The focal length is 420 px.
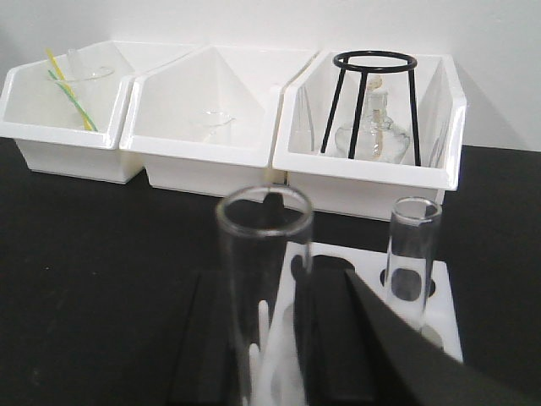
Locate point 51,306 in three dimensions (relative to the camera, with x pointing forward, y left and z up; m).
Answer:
(0.302, 0.155, -0.084)

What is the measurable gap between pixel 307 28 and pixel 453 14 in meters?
0.170

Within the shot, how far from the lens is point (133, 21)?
596mm

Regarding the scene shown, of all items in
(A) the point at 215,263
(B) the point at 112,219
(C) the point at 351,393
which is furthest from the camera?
(B) the point at 112,219

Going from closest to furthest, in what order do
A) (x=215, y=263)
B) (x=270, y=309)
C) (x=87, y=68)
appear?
(x=270, y=309) → (x=215, y=263) → (x=87, y=68)

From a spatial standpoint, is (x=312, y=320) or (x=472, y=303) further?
(x=472, y=303)

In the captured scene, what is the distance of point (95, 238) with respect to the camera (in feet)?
1.226

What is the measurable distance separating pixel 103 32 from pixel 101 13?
0.025m

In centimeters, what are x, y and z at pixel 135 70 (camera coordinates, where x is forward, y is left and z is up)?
(61.5, 19.5, 17.3)

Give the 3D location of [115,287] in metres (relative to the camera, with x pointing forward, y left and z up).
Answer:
(0.319, 0.116, -0.074)

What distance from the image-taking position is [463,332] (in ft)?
0.916

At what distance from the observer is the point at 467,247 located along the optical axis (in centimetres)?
35.7

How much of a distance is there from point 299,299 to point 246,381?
2.1 cm

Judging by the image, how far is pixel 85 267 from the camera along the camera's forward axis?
339 millimetres

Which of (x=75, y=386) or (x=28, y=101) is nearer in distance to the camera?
(x=75, y=386)

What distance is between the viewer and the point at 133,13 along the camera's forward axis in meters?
0.591

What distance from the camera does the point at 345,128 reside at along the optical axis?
0.449m

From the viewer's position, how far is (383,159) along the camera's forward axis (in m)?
0.428

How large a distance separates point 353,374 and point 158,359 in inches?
1.36

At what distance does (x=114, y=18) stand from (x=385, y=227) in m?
0.482

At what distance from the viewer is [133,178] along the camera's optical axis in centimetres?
47.3

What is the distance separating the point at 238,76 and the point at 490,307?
1.369 ft
